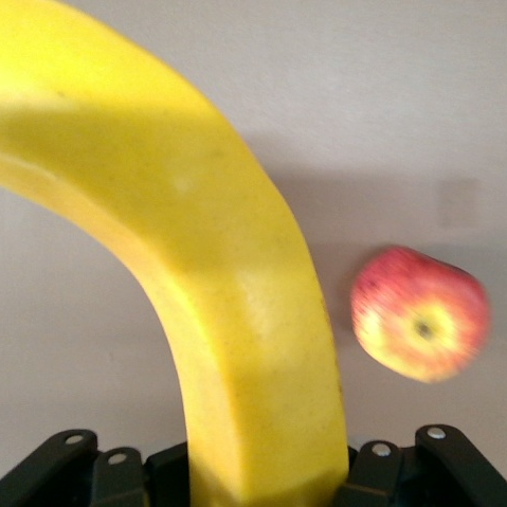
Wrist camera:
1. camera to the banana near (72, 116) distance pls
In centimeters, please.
about 7 cm
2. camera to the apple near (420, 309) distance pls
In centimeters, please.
about 21 cm
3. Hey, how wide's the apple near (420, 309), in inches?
about 3 in
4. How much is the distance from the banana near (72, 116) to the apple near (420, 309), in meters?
about 0.18 m
